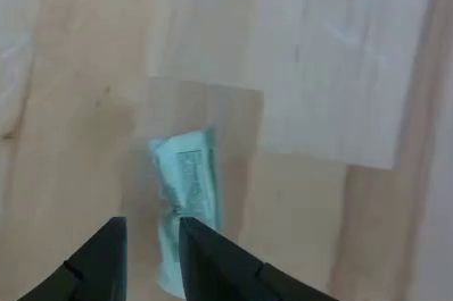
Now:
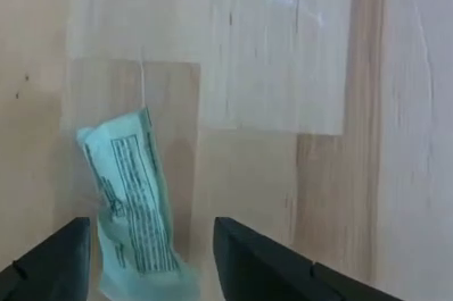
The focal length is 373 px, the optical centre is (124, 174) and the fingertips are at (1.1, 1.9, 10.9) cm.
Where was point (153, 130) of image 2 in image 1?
[215, 147]
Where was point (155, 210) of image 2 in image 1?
[211, 218]
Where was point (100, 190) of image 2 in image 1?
[164, 195]
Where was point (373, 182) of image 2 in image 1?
[417, 216]
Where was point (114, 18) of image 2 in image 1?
[190, 44]
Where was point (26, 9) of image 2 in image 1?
[113, 30]
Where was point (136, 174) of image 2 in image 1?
[197, 185]
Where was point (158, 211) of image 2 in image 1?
[214, 219]
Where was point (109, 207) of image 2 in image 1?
[171, 211]
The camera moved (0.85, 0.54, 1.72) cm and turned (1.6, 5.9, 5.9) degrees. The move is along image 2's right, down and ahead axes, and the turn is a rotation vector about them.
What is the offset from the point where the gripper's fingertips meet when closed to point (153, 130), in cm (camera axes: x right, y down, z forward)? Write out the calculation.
In image 1: (215, 147)
Lens distortion: small
Corrected for the turn = (215, 147) rotated by (-1.6, -5.9, -5.9) degrees = (172, 151)
Disparity in y = 151 - 130 = 21 px
Pixels from centre = 151 - 174 = -23 px
Depth = (focal length * move down - pixels from centre * move ahead) / disparity = (373 * 0.54 - (-23) * 1.72) / 21 = (201.42 - (-39.56)) / 21 = 240.98 / 21 = 11.5 cm
Right of the camera = (x - centre x) * depth / focal length = (153 - 124) * 11.5 / 373 = 0.9 cm
Down from the camera = (y - centre y) * depth / focal length = (130 - 174) * 11.5 / 373 = -1.4 cm
Offset = (right, down, depth) - fingertips = (0.9, -1.4, 11.5) - (1.1, 1.9, 10.9) = (-0.2, -3.3, 0.6) cm
If I closed now, would that point be between the fingertips? no
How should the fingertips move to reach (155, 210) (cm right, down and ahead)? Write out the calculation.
In image 1: (211, 218)
Lens distortion: small
Corrected for the turn = (211, 218) rotated by (-1.6, -5.9, -5.9) degrees = (176, 221)
Disparity in x = 176 - 155 = 21 px
Pixels from centre = 176 - 124 = 52 px
Depth = (focal length * move right - pixels from centre * move ahead) / disparity = (373 * 0.85 - 52 * 1.72) / 21 = (317.05 - 89.44) / 21 = 227.61 / 21 = 10.8 cm
Right of the camera = (x - centre x) * depth / focal length = (155 - 124) * 10.8 / 373 = 0.9 cm
Down from the camera = (y - centre y) * depth / focal length = (210 - 174) * 10.8 / 373 = 1.0 cm
Offset = (right, down, depth) - fingertips = (0.9, 1.0, 10.8) - (1.1, 1.9, 10.9) = (-0.2, -0.9, -0.1) cm
If I closed now, would that point be between the fingertips? yes
